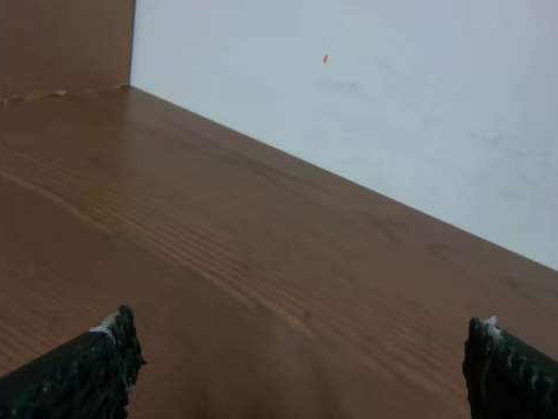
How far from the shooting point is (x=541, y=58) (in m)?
0.464

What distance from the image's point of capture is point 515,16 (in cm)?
46.2

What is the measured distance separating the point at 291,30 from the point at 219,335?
470mm

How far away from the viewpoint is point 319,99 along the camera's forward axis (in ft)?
1.973

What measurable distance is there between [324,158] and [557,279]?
398 millimetres

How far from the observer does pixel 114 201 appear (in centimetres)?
41.5

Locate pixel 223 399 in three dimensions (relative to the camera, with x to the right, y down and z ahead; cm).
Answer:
(-3.7, 12.9, 25.9)

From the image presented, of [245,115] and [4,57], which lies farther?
[245,115]

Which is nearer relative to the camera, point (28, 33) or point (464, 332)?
point (464, 332)

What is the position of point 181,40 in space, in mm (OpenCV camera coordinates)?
(-164, -288, 654)

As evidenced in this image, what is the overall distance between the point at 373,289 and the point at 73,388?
1.168 ft

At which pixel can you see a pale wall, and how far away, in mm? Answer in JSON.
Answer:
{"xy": [455, 116], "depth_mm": 529}

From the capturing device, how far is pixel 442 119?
0.537 meters

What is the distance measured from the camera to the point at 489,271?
494 millimetres

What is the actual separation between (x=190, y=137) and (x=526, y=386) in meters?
0.582

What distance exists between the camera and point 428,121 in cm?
54.7

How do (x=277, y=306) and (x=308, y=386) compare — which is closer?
(x=308, y=386)

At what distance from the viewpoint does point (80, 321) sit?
0.284m
